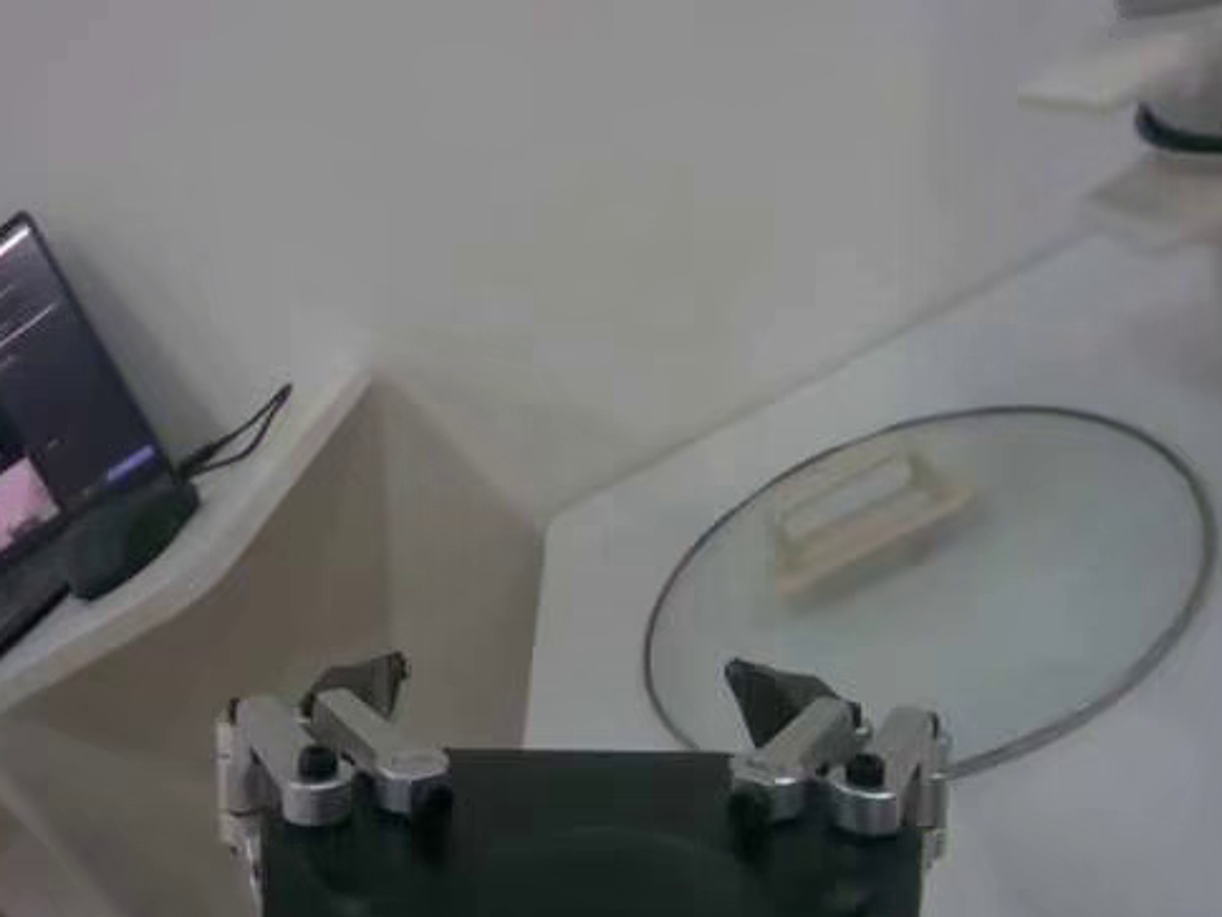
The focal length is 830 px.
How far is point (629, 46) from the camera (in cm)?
59.5
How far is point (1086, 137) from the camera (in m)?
0.590
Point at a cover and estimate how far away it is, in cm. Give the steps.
Location: (1038, 582)
Edge pixels: (644, 692), (1210, 507)
Size in the image = sqrt((1210 - 644)**2 + (692 - 507)**2) = 595 px
Physical size ~ 27.6 cm
Depth = focal length * physical size / size in the image = 830 * 27.6 / 595 = 38.5 cm
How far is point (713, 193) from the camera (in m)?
0.631
